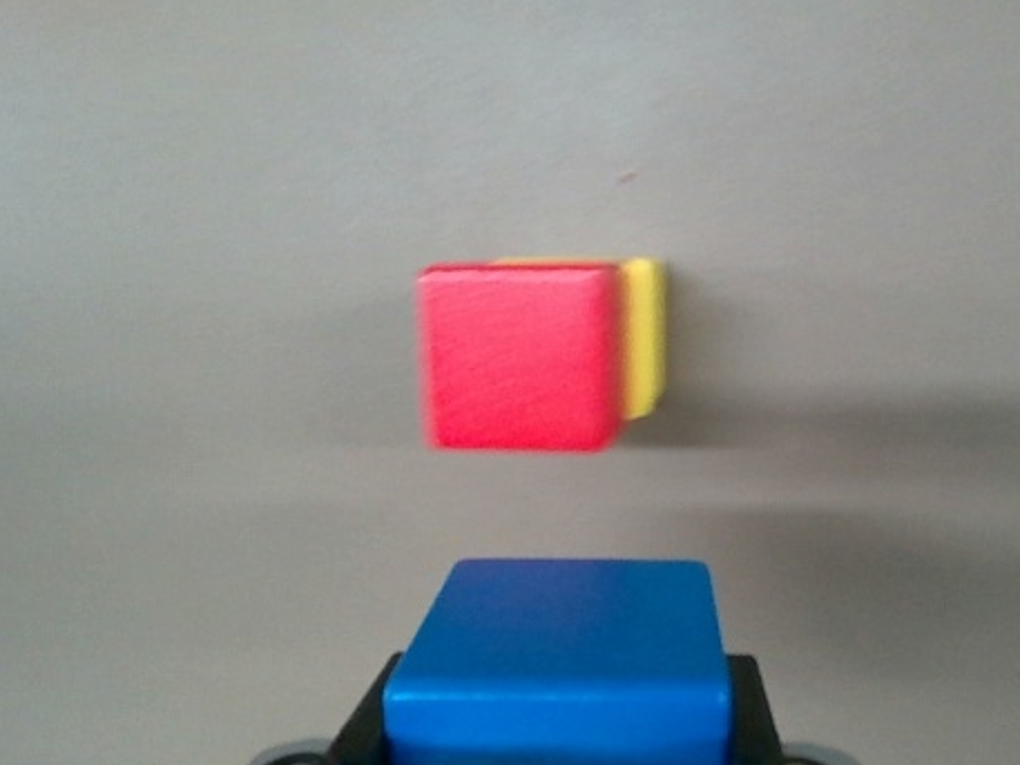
Question: Jaw opening for the red block @ <518, 335>? (Unit: centimetres) A rough figure will do.
Answer: about 5cm

Question: How far would I have to move to get from the yellow block @ <641, 275> to the blue block @ <556, 696> in a straight line? (Unit: centimetres) A rough figure will do.
Answer: about 16cm

Question: the yellow block @ <641, 275> vs the blue block @ <556, 696>, which is further away
Answer: the yellow block

